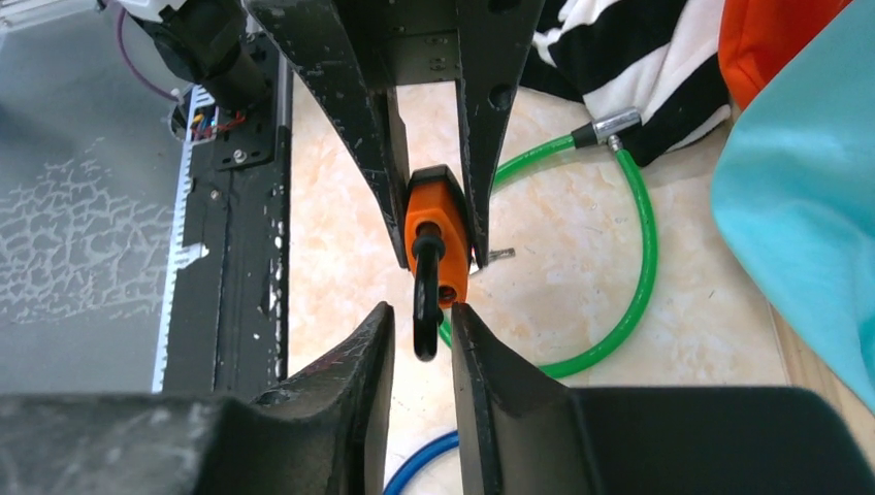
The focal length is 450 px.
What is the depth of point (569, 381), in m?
0.346
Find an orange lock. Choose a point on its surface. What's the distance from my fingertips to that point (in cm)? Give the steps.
Where the fingertips would meet: at (425, 312), depth ≈ 14.9 cm
Orange lock: at (435, 205), depth ≈ 15.1 cm
Forward = object depth - fingertip depth = 15.1 - 14.9 = 0.2 cm
Right of the fingertips ≈ 0.3 cm
Down from the fingertips ≈ -3.6 cm
Straight-line distance = √(forward² + right² + down²) = √(0.2² + 0.3² + (-3.6)²) = 3.6 cm
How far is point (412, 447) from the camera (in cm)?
35.3
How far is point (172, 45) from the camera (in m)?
0.404
